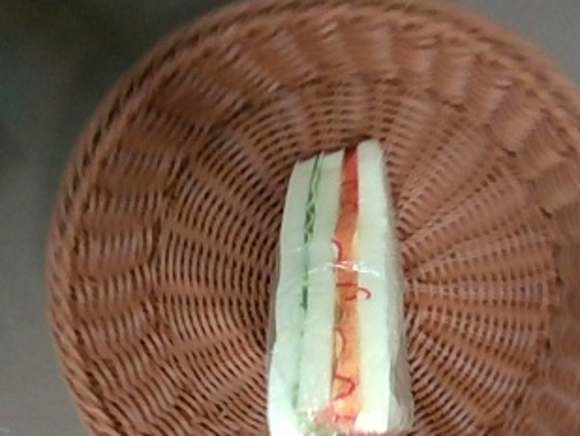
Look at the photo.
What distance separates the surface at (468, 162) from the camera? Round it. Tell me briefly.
About 36 centimeters from the camera.
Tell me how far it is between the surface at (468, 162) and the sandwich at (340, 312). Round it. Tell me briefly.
Around 12 centimeters.
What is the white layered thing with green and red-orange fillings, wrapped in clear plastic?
A wrapped sandwich
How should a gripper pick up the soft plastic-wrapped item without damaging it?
Gently by its sides, without squeezing hard
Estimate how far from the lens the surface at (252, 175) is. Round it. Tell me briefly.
39 centimeters from the camera.
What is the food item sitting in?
A round woven basket
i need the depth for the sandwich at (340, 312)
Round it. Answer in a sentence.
Its depth is about 30 centimeters.
